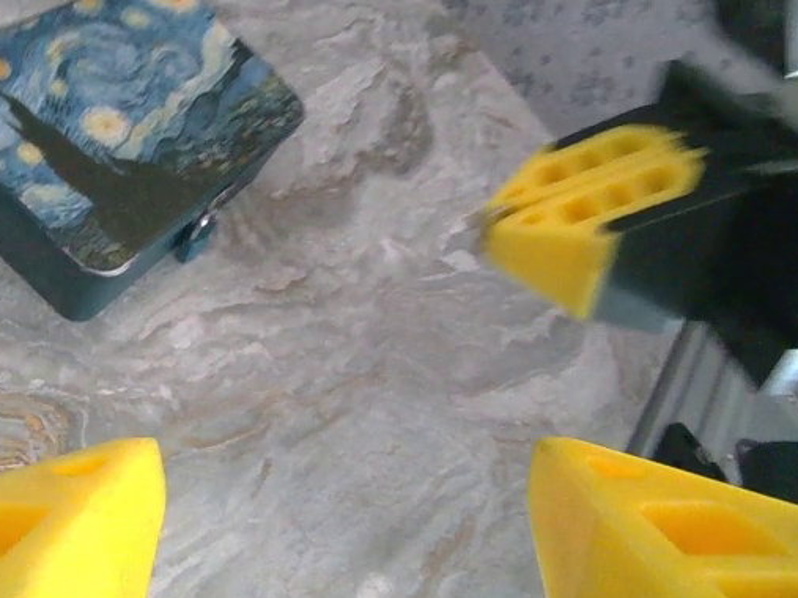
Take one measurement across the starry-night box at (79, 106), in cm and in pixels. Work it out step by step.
Real size ≈ 14.5 cm
Edge pixels: (1, 31), (210, 232)
Size in the image = √((210 - 1)² + (232 - 31)²) = 290 px
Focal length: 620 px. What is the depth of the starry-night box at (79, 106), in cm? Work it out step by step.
Depth = focal length · real size / size in the image = 620 · 14.5 / 290 = 31.0 cm
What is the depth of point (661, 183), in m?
0.18
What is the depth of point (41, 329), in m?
0.32
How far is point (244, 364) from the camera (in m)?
0.37
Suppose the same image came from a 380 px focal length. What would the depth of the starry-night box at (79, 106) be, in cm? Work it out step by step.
Depth = focal length · real size / size in the image = 380 · 14.5 / 290 = 19.0 cm
